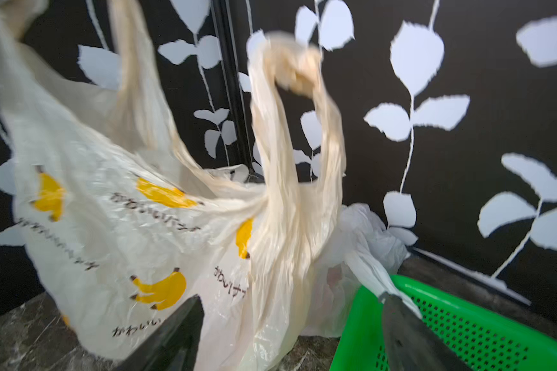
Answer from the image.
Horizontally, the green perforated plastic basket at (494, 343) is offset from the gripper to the right.
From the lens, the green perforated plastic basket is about 280 mm away.
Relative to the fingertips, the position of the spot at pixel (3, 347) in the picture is lower.
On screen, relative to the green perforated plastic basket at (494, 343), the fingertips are higher.
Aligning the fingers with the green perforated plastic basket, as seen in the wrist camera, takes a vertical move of 211 mm down.
